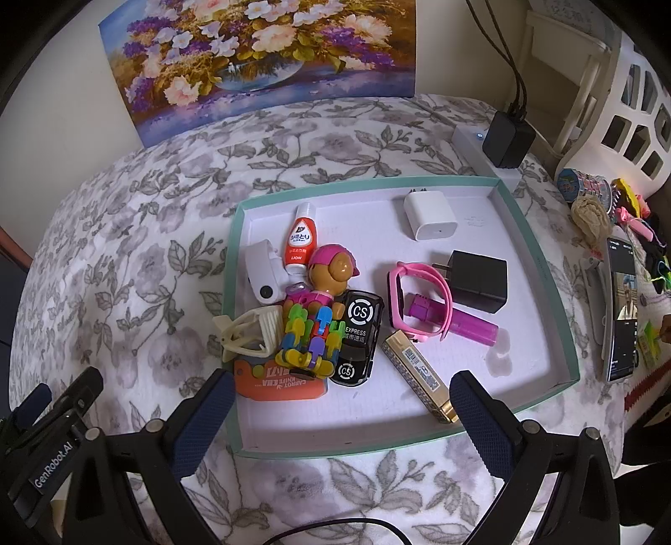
Which is closer: pixel <306, 351>, pixel <410, 407>?

Pixel <306, 351>.

Compute the depth of pixel <300, 83> in camera coordinates. Measure in centimetres.

33.7 cm.

Pixel <235, 452> or pixel <194, 281>, which one's closer?

Pixel <235, 452>.

